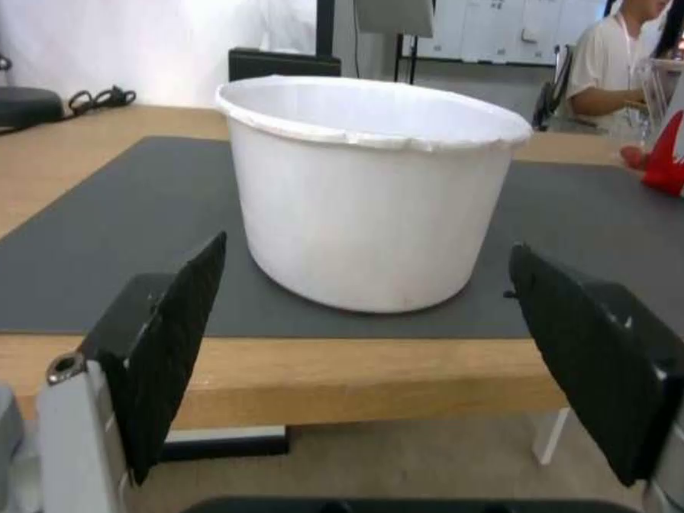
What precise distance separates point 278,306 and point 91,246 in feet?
0.55

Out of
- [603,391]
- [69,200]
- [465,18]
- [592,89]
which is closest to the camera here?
[603,391]

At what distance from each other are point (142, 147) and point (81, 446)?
0.53 metres

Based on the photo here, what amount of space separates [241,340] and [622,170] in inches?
26.70

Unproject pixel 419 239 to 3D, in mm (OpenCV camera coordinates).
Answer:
(49, -8, 234)

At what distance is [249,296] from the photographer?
0.26 metres

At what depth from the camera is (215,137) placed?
590mm

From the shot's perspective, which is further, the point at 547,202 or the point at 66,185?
the point at 547,202

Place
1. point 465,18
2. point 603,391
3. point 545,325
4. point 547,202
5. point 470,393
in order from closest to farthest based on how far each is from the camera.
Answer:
point 603,391
point 545,325
point 470,393
point 547,202
point 465,18

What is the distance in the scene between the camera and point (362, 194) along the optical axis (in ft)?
0.70

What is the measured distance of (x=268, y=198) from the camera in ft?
0.75

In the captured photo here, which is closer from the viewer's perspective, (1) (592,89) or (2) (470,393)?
(2) (470,393)

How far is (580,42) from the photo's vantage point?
1.91m

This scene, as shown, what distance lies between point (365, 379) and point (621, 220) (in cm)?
39.5

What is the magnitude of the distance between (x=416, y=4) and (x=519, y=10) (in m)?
1.54

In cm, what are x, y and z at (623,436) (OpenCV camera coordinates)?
(6.3, 3.0, 8.3)

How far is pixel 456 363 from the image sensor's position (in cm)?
23.3

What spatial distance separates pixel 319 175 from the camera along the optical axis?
21.0cm

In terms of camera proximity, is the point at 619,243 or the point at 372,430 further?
the point at 372,430

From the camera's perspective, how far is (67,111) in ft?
2.13

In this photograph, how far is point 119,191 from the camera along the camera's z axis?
38.7cm

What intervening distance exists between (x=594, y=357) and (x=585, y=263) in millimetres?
304

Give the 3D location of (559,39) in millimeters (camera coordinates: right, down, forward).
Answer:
(1678, -1259, 2852)
